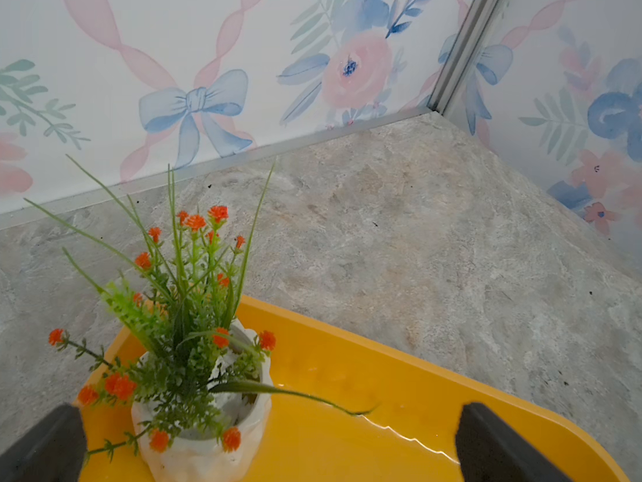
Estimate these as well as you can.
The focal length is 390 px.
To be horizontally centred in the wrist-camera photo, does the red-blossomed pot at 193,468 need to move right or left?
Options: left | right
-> right
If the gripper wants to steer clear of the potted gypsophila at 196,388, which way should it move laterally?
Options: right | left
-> right
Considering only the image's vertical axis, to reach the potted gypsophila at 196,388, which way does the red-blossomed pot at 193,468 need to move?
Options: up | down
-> up
